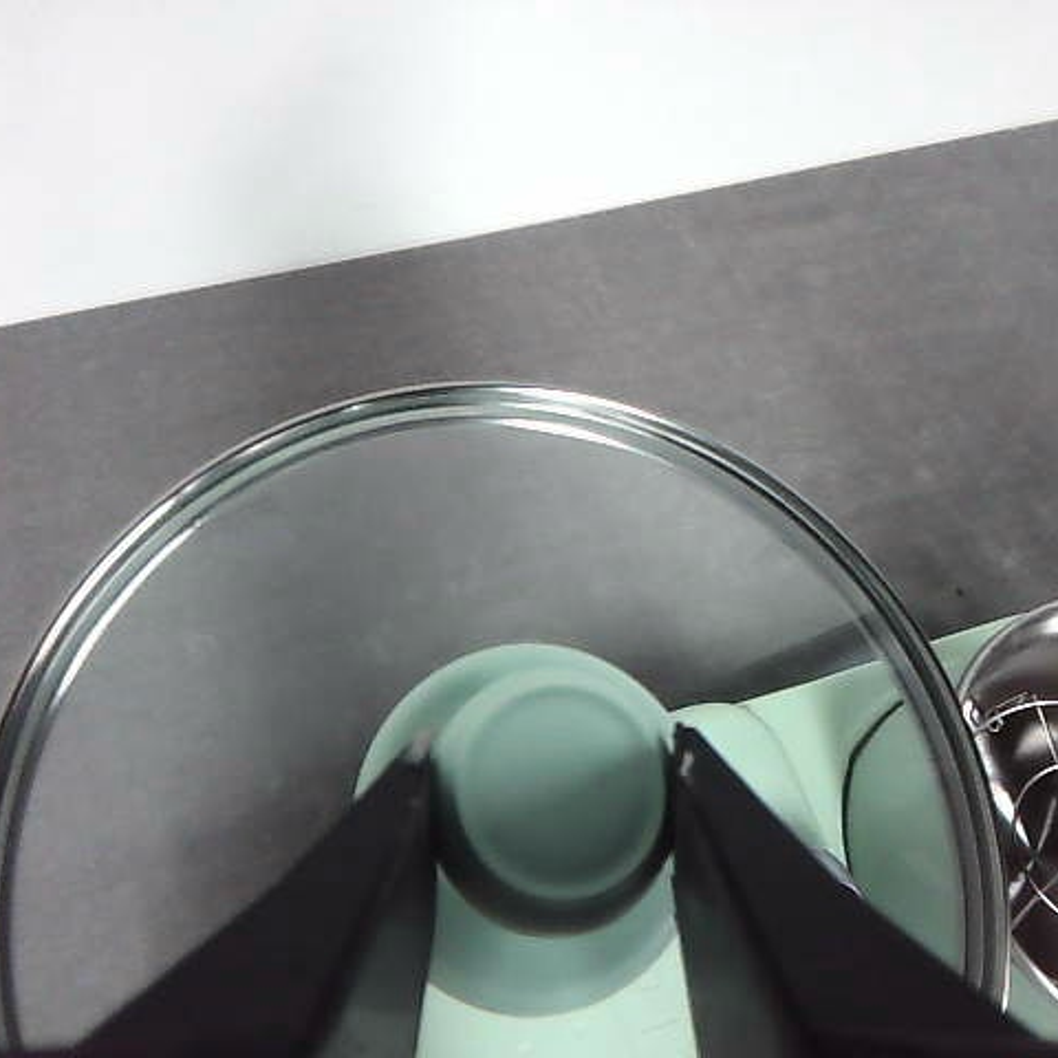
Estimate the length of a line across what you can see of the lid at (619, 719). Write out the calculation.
Real span ≈ 15.1 cm
Endpoints: (5, 719), (959, 719)
Span in pixels = 959 - 5 = 954 px
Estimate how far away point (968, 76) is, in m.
0.61
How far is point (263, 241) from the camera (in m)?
0.54
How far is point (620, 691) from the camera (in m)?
0.12
